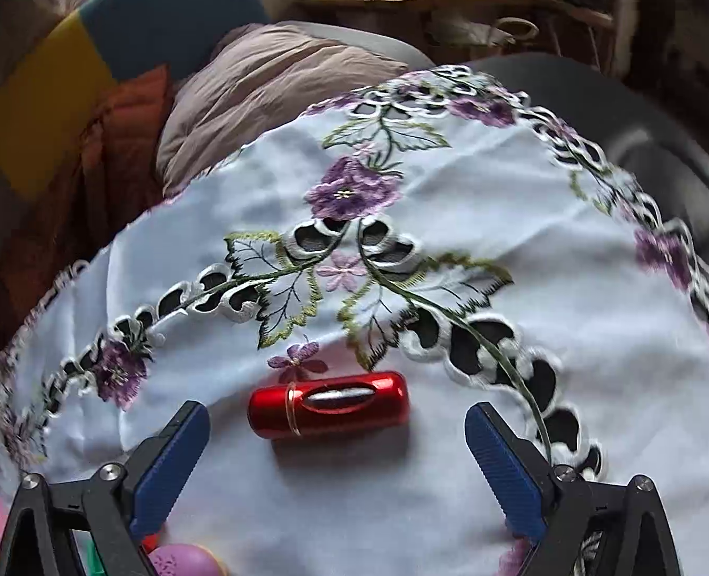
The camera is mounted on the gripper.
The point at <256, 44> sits 37.5 cm from the camera.
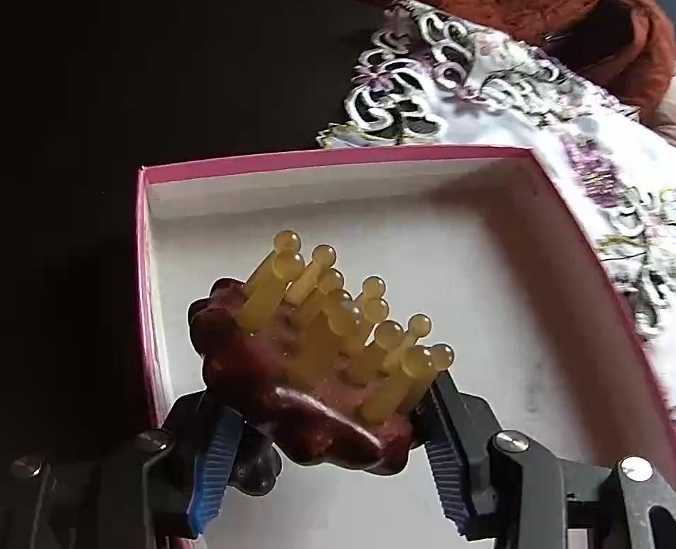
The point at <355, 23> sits 29.6 cm from the camera.
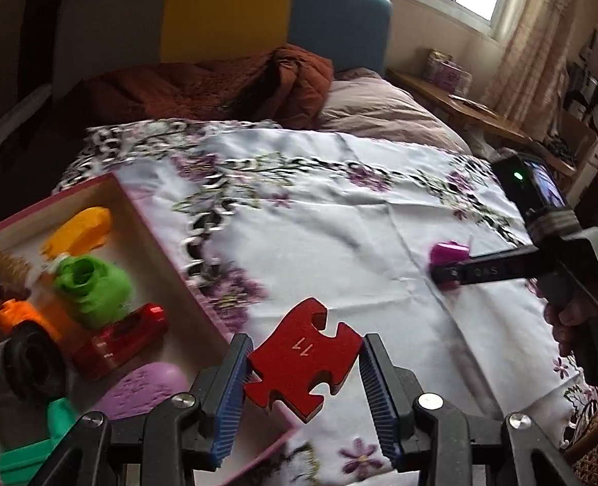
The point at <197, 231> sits 29.9 cm from the camera.
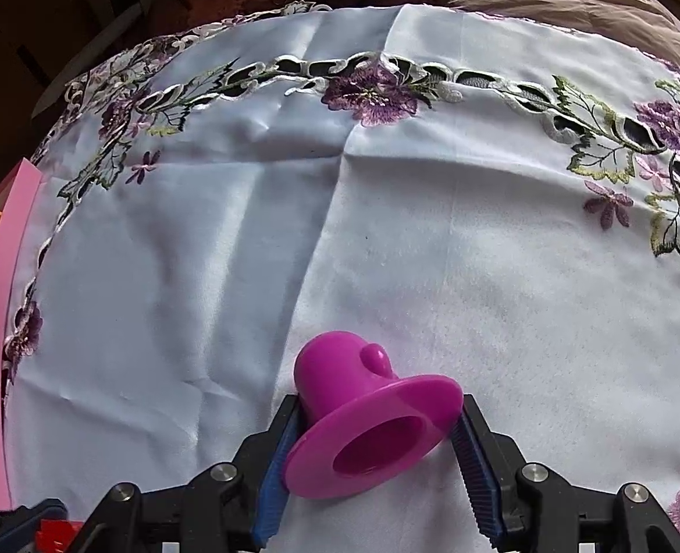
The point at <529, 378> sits 11.7 cm from the camera.
